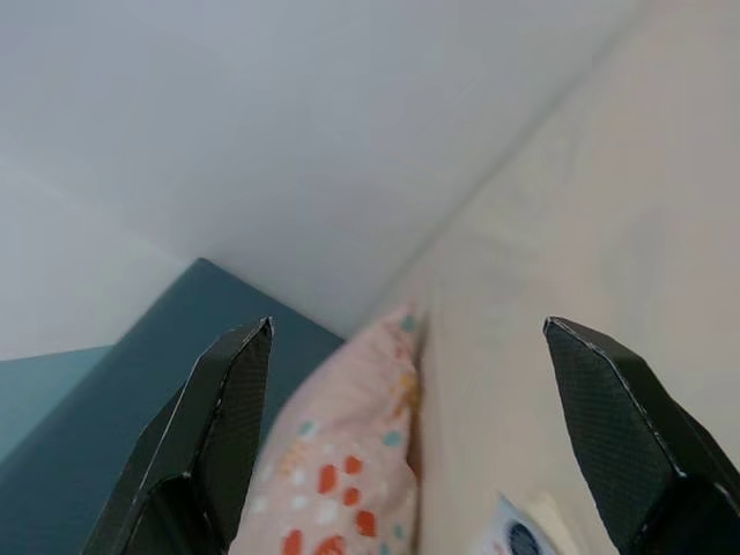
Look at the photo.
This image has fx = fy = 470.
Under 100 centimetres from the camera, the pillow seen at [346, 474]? yep
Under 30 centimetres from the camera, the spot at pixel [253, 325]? yep
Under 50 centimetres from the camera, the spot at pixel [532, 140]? nope
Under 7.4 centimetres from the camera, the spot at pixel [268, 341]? nope
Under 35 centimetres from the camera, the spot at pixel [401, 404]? nope
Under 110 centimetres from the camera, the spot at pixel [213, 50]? yep
